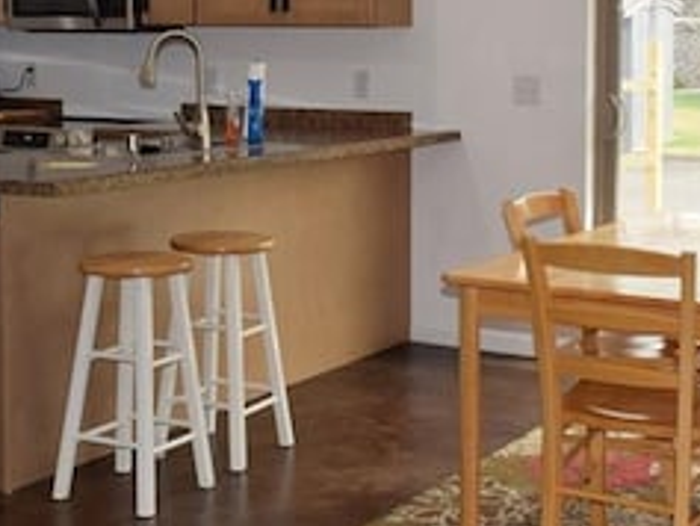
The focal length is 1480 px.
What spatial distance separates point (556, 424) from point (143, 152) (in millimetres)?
2252

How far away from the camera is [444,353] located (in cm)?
629

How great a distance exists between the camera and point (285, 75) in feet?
21.9

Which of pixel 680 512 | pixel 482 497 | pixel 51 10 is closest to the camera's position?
pixel 680 512

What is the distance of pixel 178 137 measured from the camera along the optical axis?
228 inches

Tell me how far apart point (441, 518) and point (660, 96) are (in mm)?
2459

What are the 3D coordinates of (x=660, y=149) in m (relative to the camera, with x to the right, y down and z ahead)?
(1.26, -0.46, 5.96)

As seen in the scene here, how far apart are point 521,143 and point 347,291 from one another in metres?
0.95

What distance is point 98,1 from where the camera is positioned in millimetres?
6582

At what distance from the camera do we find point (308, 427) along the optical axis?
5.14 meters

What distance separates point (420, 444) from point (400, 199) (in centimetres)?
165

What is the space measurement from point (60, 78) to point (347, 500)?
3.66 m

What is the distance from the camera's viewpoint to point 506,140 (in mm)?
6151

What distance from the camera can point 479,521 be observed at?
400 centimetres

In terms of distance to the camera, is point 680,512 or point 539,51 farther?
point 539,51

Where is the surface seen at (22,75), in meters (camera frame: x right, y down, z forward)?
(-1.66, -0.95, 7.46)

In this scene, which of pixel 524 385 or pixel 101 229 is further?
pixel 524 385

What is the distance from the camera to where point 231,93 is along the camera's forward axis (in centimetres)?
675

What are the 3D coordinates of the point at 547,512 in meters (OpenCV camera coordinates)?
(0.47, 0.59, 3.58)

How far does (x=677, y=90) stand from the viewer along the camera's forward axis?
592 centimetres

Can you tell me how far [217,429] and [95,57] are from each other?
8.75 ft

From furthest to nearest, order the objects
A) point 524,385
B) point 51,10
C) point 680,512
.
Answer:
point 51,10 → point 524,385 → point 680,512

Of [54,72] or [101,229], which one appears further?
[54,72]
